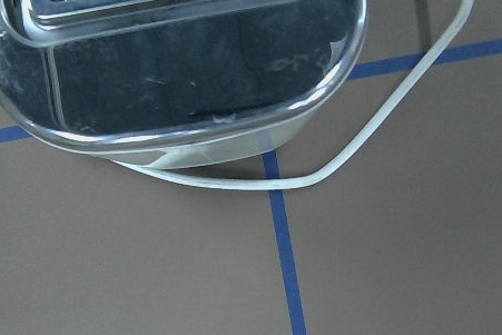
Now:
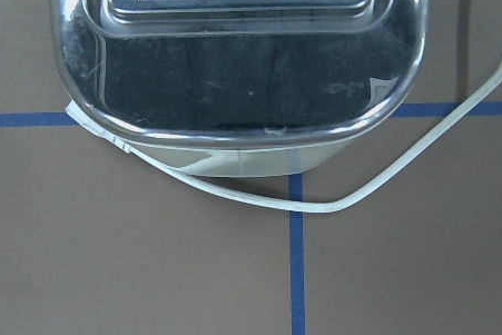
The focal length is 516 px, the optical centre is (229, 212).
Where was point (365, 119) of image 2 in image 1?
[320, 89]
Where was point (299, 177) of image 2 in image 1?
[273, 154]
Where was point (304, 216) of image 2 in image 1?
[284, 193]
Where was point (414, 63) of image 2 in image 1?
[358, 24]
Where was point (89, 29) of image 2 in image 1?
[14, 41]
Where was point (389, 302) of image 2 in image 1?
[381, 266]
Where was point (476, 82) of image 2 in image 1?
[439, 29]
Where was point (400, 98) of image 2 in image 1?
[350, 62]
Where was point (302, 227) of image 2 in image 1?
[283, 205]
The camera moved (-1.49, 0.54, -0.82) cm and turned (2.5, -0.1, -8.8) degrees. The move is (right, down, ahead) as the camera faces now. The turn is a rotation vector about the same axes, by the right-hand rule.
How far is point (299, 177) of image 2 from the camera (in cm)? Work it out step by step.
Match in image 1: (273, 154)
Lens distortion: small
Corrected for the turn = (273, 154) rotated by (-2.5, 0.1, 8.8) degrees = (280, 184)
Parallax in x = 280 - 299 = -19 px
Pixels from centre = 280 - 229 = 51 px
Depth = (focal length * move right - pixels from centre * move ahead) / parallax = (516 * (-1.49) - 51 * (-0.82)) / (-19) = (-768.84 - (-41.82)) / (-19) = -727.02 / (-19) = 38.3 cm
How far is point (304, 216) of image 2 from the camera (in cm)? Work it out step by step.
Match in image 1: (284, 193)
Lens distortion: small
Corrected for the turn = (284, 193) rotated by (-2.5, 0.1, 8.8) degrees = (285, 224)
Parallax in x = 285 - 304 = -19 px
Pixels from centre = 285 - 229 = 56 px
Depth = (focal length * move right - pixels from centre * move ahead) / parallax = (516 * (-1.49) - 56 * (-0.82)) / (-19) = (-768.84 - (-45.92)) / (-19) = -722.92 / (-19) = 38.0 cm
